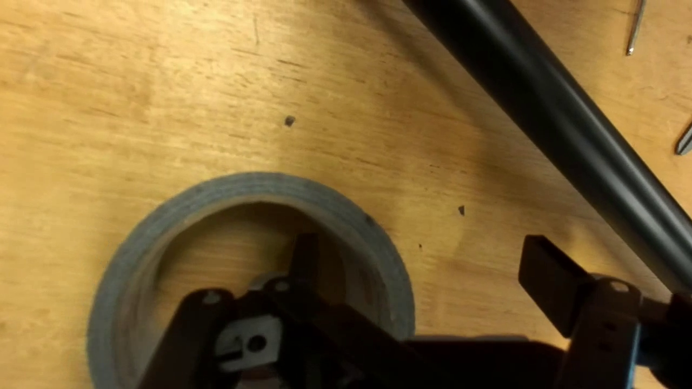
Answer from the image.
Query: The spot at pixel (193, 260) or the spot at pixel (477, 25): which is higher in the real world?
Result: spot at pixel (477, 25)
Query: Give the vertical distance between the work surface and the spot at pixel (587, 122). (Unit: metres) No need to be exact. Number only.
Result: 0.04
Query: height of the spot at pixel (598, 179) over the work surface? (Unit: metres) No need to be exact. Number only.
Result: 0.04
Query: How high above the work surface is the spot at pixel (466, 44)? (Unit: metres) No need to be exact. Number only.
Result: 0.04
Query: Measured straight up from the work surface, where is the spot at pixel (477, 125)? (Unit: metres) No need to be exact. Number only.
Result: 0.00
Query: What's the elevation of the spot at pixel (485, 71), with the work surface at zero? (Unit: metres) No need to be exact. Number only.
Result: 0.03
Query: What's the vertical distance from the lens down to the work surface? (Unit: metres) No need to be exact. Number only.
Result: 0.16
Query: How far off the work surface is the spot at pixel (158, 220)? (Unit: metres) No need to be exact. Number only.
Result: 0.05
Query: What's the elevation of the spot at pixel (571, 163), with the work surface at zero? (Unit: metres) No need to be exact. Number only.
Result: 0.04
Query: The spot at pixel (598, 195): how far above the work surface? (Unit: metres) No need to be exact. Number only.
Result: 0.03
